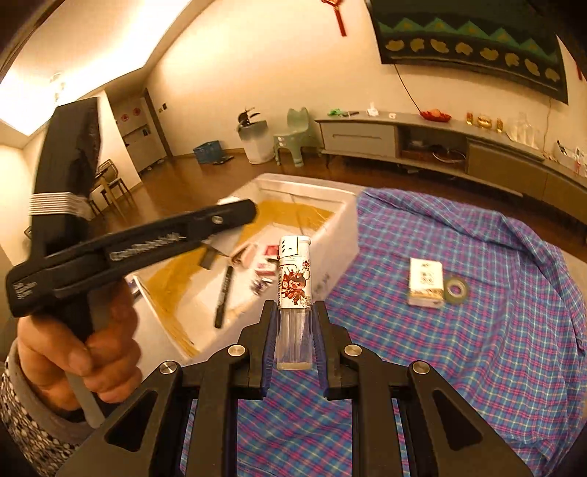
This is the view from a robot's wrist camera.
<question>Taking the tape roll at (456, 290) as the closer one, how much farther is point (265, 189)?</question>
<answer>17 cm</answer>
<question>Taking the lighter at (294, 292) as the closer one, how much farther is point (301, 100)?</question>
<answer>167 cm</answer>
<question>Taking the small carton at (425, 280) as the closer one, how much farther is point (234, 185)?</question>
<answer>178 cm</answer>
